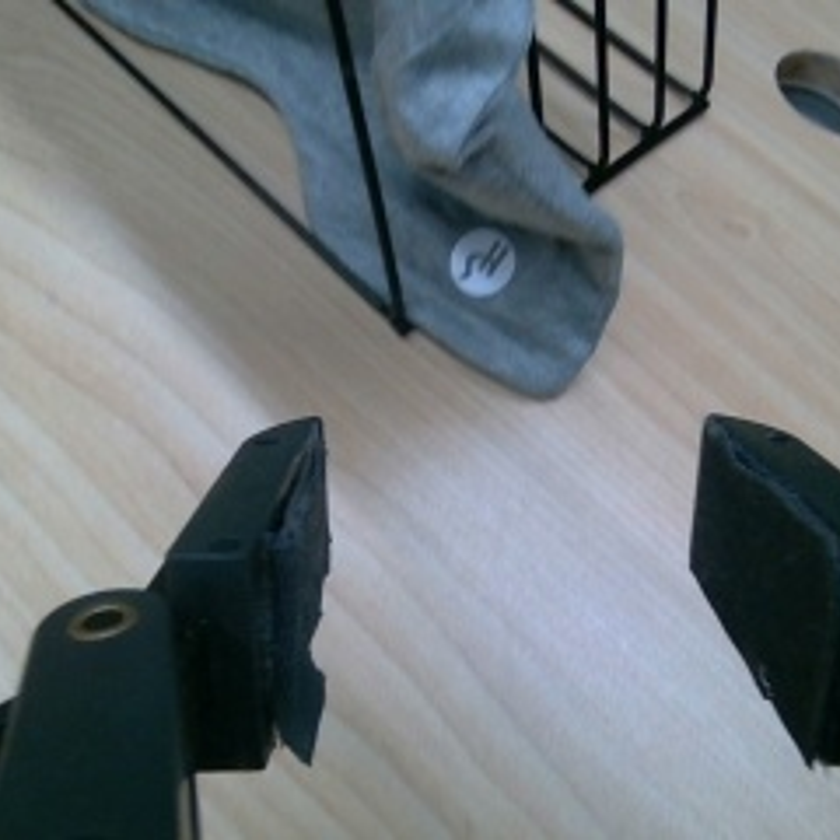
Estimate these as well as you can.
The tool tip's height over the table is 3.2 inches.
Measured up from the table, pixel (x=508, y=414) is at 0.0 inches.
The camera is 7.1 inches above the table.
